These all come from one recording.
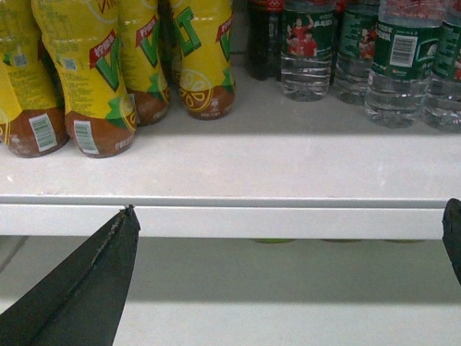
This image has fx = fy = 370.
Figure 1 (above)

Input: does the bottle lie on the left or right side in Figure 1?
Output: right
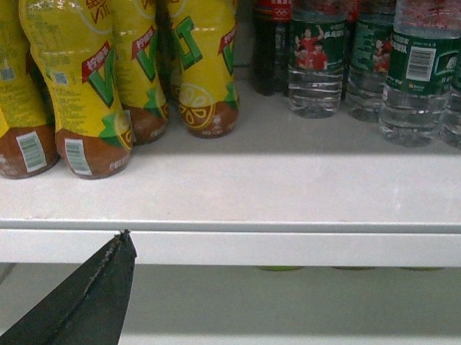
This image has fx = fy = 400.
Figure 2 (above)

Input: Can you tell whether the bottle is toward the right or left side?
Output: right
